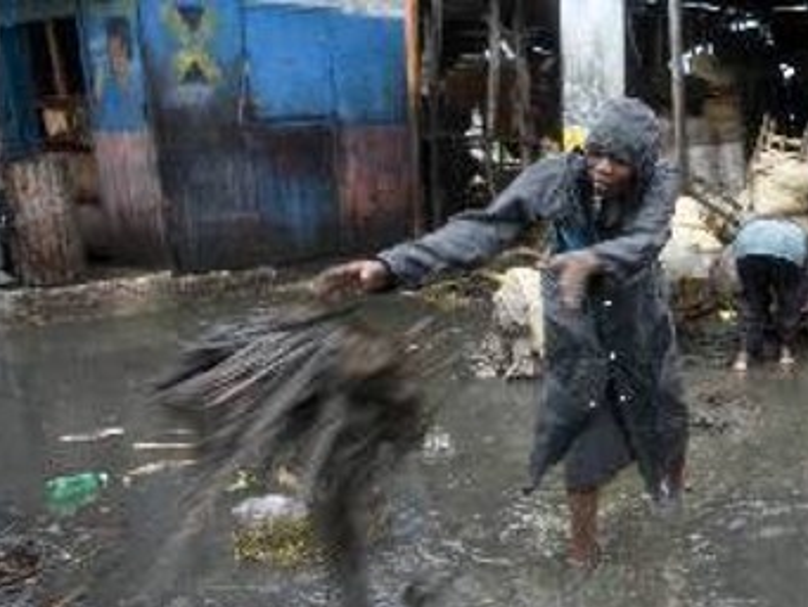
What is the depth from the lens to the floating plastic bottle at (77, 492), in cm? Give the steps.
Edge pixels: (45, 493), (108, 483)
Actual size across the view ≈ 29.5 cm
Size in pixels = √((108 − 45)² + (493 − 483)²) = 64 px
Focal length ≈ 1320 px
Distance from the camera = focal length × actual size ÷ size in pixels = 1320 × 29.5 ÷ 64 = 608.4 cm
